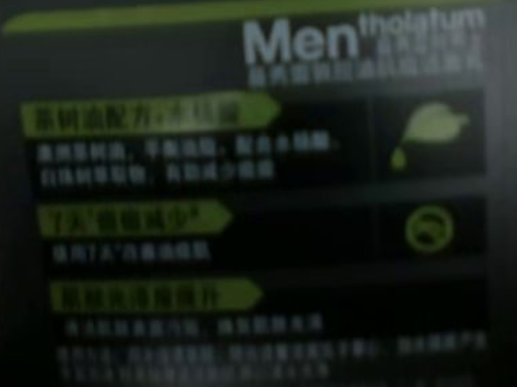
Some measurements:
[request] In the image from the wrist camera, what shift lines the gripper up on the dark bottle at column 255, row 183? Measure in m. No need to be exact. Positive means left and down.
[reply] (0.01, -0.04)
